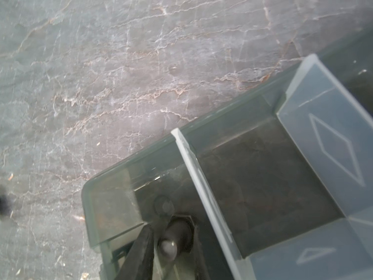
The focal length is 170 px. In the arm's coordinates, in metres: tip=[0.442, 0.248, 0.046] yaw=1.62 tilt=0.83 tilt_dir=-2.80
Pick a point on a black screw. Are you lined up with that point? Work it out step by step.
Black screw: at (178, 237)
Going straight down, the gripper lands at: (172, 237)
Offset right in the image ≈ 0.005 m
Offset up in the image ≈ 0.001 m
Image right, in the arm's axes = (cos(yaw), sin(yaw)) = (cos(1.62), sin(1.62)) = (-0.049, 0.999)
Image up, in the arm's axes = (-sin(yaw), cos(yaw)) = (-0.999, -0.049)
Move = offset right × image right + offset up × image up = 0.005 × (-0.049, 0.999) + 0.001 × (-0.999, -0.049) = (-0.001, 0.005) m
New position = tip + move = (0.442, 0.248) + (-0.001, 0.005) = (0.441, 0.253) m
Distance to move = √((-0.001)² + 0.005²) = 0.005 m
Lined up (within 0.02 m)? 0.005 < 0.02, so yes
